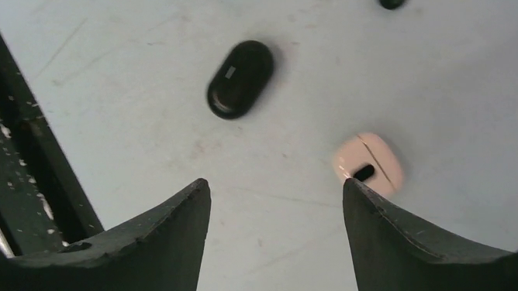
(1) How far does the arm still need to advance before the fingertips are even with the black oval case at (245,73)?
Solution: 4.9 inches
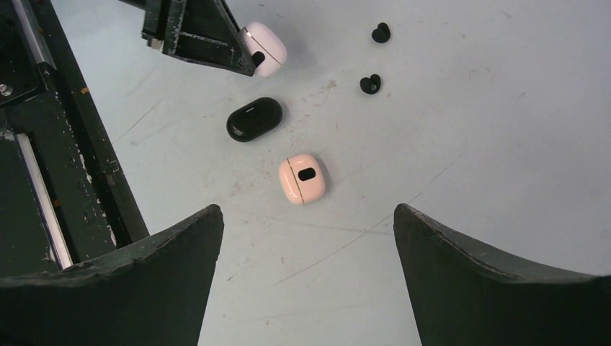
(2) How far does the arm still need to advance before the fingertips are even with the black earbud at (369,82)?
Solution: 9.4 inches
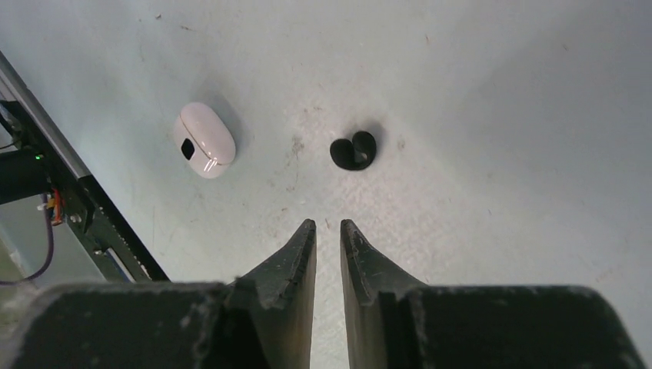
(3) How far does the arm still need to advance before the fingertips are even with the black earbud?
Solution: 2.1 inches
